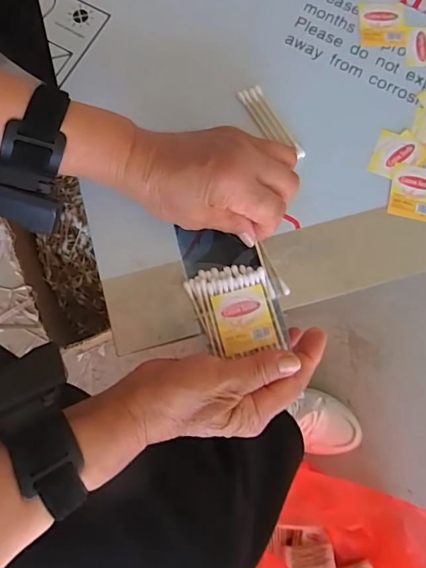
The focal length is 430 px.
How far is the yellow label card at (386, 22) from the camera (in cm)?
37.5
